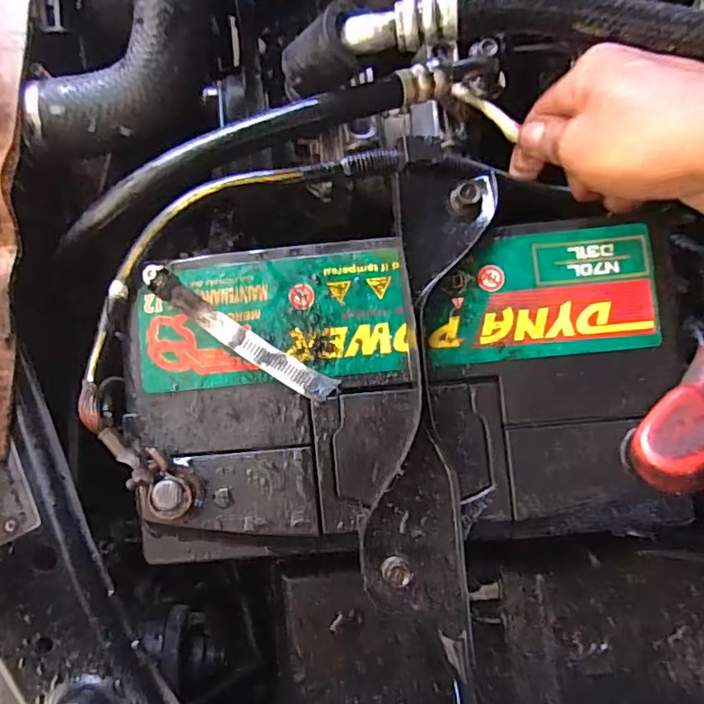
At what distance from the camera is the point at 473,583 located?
347 millimetres

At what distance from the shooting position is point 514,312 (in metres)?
0.311

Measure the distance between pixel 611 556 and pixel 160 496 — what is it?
0.886 feet

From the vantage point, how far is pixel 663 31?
1.039 ft

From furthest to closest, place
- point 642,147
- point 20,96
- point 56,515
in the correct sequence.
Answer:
point 20,96 → point 56,515 → point 642,147

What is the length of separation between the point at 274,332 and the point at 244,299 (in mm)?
25

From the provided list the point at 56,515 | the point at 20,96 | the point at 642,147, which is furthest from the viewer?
the point at 20,96

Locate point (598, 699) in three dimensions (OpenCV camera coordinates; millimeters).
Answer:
(146, 207, 328)

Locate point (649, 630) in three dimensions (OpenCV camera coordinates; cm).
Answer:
(17.7, 16.8, 33.7)

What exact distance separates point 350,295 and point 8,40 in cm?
27.2

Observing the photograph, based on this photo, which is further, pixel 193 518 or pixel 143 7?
pixel 143 7

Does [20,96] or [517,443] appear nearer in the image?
[517,443]

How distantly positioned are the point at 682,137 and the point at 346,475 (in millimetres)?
216

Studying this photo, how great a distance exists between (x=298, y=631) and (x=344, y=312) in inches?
8.07

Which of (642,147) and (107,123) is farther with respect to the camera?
(107,123)

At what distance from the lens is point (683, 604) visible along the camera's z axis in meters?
0.340

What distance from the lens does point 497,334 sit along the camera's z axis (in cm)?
30.9

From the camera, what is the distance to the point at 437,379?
0.305 meters

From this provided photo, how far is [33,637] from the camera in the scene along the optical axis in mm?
284

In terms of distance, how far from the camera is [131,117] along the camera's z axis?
14.24 inches

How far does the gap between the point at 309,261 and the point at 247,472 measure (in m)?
0.119

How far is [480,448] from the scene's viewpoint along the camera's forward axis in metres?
0.301

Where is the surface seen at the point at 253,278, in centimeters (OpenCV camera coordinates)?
(-5.5, -3.9, 31.0)
